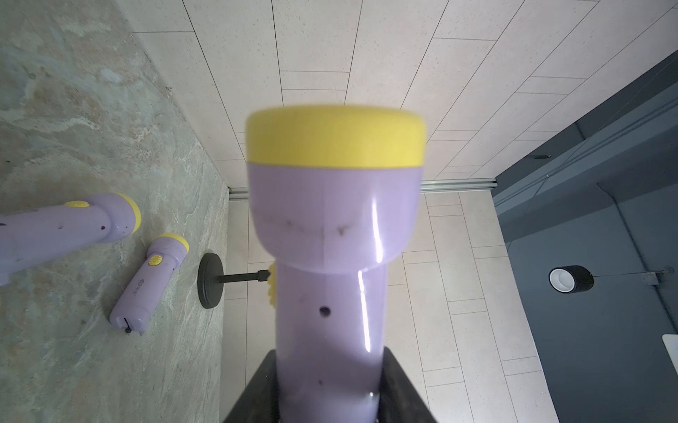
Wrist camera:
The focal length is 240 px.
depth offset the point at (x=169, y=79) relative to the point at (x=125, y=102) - 4.5 inches.
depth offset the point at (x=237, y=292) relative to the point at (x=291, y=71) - 10.1 inches.
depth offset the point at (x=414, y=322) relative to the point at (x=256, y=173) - 25.9 inches.
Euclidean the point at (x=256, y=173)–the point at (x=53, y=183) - 10.3 inches.
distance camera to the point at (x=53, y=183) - 8.1 inches.
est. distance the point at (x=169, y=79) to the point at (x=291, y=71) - 8.3 inches.
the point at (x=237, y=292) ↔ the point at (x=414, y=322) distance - 21.0 inches.
